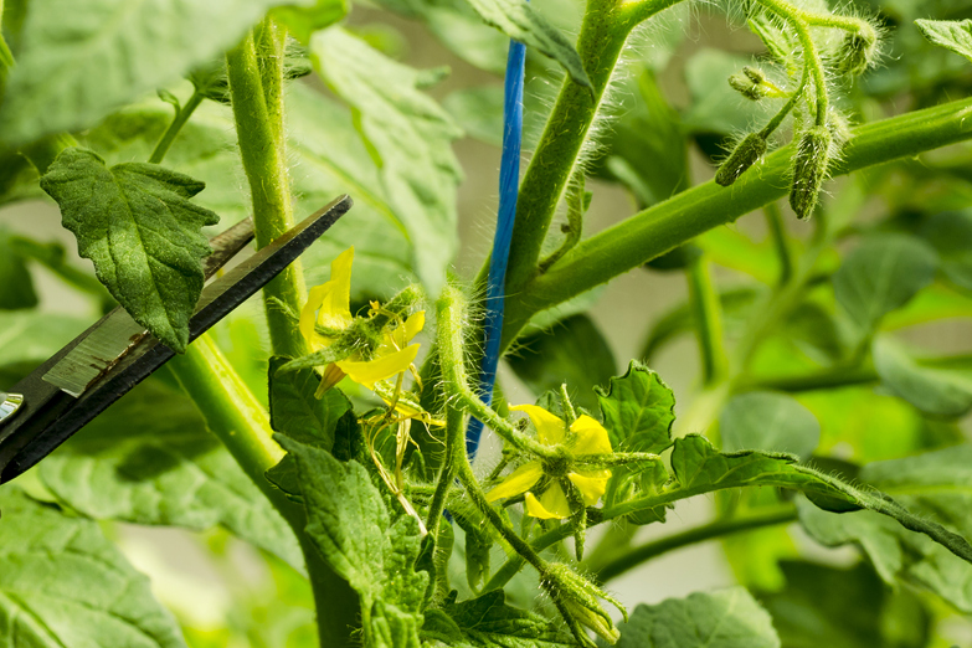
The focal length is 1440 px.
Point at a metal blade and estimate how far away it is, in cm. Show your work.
Pixel: (140, 350)
Edges: (3, 453), (349, 200)
Size in the image = √((349 - 3)² + (453 - 200)²) = 429 px
Real size ≈ 6.7 cm
Distance = focal length × real size / size in the image = 1440 × 6.7 / 429 = 22.5 cm
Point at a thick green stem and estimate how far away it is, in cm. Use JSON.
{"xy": [742, 198], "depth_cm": 23.1}
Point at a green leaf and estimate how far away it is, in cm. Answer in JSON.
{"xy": [807, 481], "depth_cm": 20.2}
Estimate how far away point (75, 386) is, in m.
0.227
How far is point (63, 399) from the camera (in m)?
0.227
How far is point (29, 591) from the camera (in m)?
0.276
